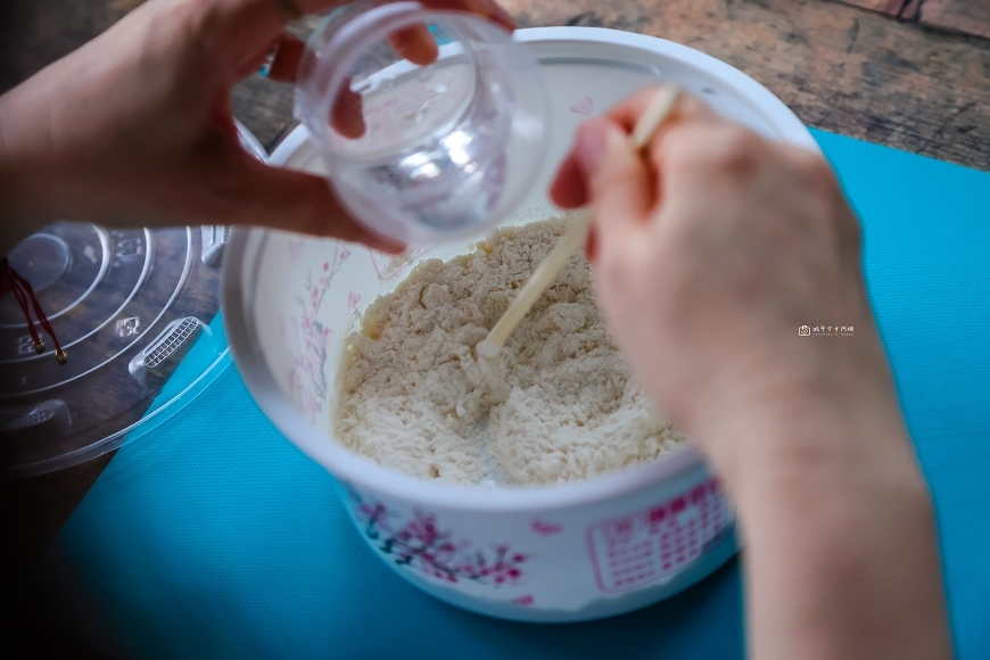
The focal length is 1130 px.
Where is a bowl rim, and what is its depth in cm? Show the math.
Pixel: (462, 492)
Endpoints: (312, 455), (767, 91)
Size in the image = sqrt((767 - 312)**2 + (455 - 91)**2) = 583 px
Physical size ~ 21.5 cm
Depth = focal length * physical size / size in the image = 1130 * 21.5 / 583 = 41.7 cm
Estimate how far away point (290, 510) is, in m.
0.554
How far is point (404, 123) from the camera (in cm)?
50.1
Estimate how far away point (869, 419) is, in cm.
35.4
